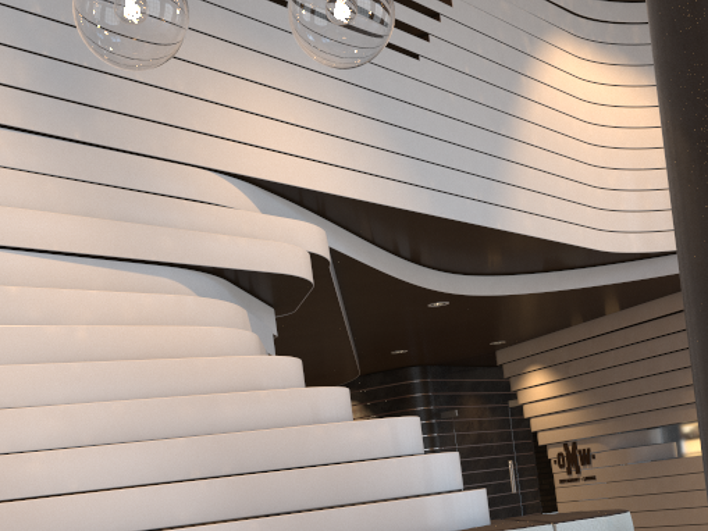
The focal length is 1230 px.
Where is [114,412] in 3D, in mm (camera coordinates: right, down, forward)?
(-960, 591, 5023)

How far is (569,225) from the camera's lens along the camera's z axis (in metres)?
9.87

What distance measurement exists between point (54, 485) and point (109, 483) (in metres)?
0.20

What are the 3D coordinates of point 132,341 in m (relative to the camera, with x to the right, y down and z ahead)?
(-0.96, 0.34, 5.51)

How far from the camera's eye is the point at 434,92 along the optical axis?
28.2ft

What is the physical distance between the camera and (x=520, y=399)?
590 inches

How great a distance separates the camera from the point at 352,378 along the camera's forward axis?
1488 cm

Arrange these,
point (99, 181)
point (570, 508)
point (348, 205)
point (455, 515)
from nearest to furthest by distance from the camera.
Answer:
point (455, 515) → point (99, 181) → point (348, 205) → point (570, 508)

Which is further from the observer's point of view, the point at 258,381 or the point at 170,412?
the point at 258,381

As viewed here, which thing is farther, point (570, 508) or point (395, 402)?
point (395, 402)

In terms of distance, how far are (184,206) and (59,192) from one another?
0.78 m

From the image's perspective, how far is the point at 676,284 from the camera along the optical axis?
1144 cm

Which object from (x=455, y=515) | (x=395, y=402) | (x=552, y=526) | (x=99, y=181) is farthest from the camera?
(x=395, y=402)

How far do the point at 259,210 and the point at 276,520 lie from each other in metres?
2.54

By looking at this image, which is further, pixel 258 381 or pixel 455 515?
pixel 258 381

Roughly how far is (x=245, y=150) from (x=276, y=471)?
7.78ft

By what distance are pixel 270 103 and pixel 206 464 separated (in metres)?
2.73

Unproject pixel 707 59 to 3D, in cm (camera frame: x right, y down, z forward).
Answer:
(82, -48, 292)

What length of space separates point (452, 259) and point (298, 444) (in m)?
4.94

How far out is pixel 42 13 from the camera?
5970 millimetres

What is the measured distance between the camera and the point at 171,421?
16.8 feet

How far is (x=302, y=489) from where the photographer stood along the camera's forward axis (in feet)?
16.5

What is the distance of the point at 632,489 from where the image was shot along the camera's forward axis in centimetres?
1322
